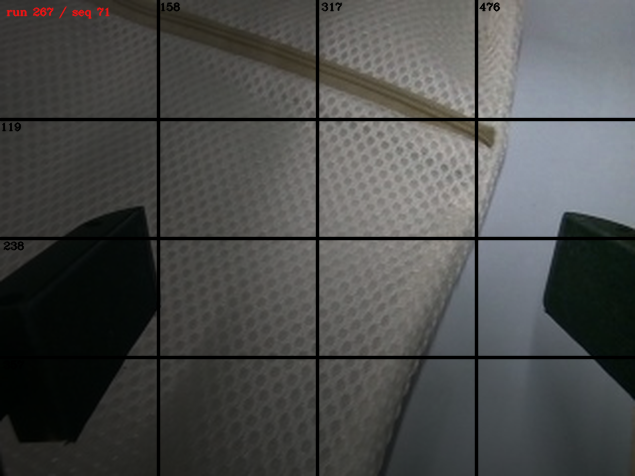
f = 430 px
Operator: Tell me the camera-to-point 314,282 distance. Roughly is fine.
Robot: approx. 0.13 m
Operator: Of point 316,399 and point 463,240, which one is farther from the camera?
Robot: point 463,240
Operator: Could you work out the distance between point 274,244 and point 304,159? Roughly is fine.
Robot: approx. 0.03 m
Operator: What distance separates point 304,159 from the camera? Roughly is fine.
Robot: approx. 0.15 m
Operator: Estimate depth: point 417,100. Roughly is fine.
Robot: approx. 0.15 m
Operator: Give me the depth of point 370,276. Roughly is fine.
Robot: approx. 0.13 m
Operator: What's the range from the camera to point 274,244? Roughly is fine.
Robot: approx. 0.13 m
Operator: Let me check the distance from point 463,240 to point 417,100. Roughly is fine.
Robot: approx. 0.06 m
